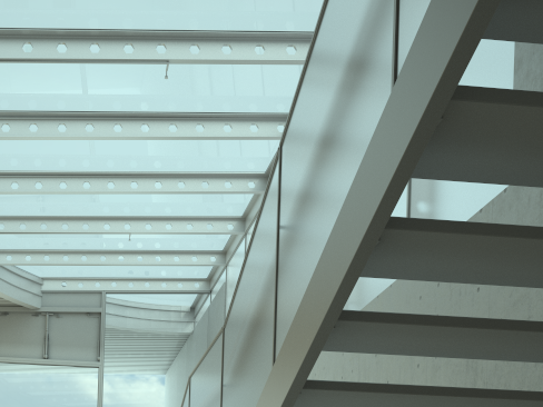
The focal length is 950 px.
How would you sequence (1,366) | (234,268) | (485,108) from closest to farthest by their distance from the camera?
(485,108) < (234,268) < (1,366)

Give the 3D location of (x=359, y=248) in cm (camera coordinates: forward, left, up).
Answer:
(305, -27, -14)

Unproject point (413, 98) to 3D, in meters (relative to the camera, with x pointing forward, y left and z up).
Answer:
(2.73, -0.35, 0.24)

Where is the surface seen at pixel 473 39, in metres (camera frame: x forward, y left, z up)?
(2.48, -0.44, 0.34)

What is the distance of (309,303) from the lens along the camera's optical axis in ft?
11.7

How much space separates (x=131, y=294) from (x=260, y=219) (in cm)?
1302

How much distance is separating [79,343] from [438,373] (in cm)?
1158

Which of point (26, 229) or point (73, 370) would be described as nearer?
point (26, 229)

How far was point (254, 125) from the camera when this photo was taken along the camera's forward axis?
11462 mm

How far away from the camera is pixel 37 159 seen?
39.7ft

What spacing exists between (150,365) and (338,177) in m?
14.2

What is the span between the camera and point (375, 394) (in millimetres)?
3945

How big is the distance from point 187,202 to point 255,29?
15.1 ft

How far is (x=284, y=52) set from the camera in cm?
981

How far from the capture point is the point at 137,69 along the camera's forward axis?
33.4 feet

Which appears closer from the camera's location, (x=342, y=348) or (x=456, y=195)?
(x=342, y=348)

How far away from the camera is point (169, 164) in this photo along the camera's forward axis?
41.1 ft

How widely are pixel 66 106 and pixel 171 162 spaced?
2.03 m

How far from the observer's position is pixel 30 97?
34.5 feet

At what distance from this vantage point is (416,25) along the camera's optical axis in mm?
2853

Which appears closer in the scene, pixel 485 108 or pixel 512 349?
pixel 485 108

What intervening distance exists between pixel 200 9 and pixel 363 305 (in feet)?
9.56

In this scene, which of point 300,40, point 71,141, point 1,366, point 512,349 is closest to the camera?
point 512,349
